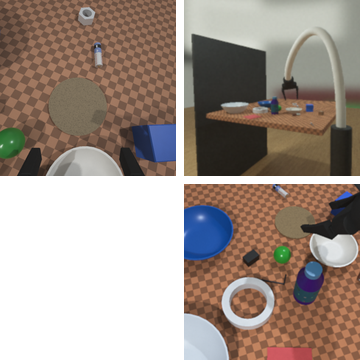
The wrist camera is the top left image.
what depth is the coaster at pixel (77, 106) at
222 millimetres
what depth is the nut at pixel (87, 13) at
292 millimetres
what depth is the block at pixel (159, 143) at
184 millimetres
what depth is the ball at pixel (9, 143) at
155 millimetres
what depth is the battery at pixel (98, 55) at
252 millimetres
what depth is point (117, 143) at
219 millimetres
